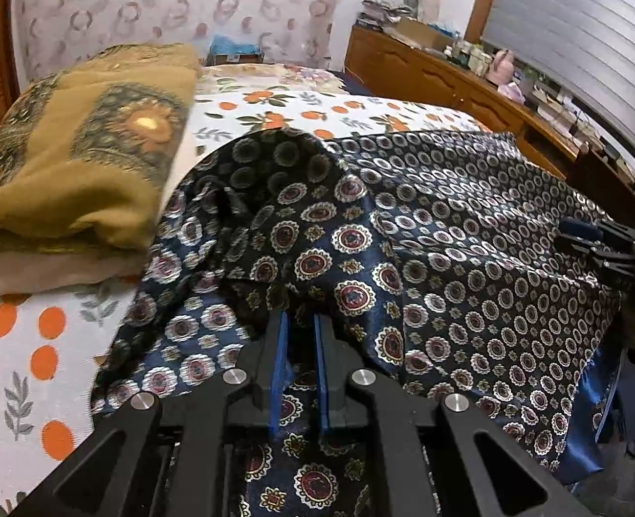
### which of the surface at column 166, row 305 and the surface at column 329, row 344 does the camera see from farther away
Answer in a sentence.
Of the pair the surface at column 166, row 305 and the surface at column 329, row 344, the one farther out is the surface at column 166, row 305.

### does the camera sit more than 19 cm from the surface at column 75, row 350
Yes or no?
No

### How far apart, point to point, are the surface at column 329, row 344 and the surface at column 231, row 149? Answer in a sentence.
The actual distance between the surface at column 329, row 344 and the surface at column 231, row 149 is close to 11.5 cm.

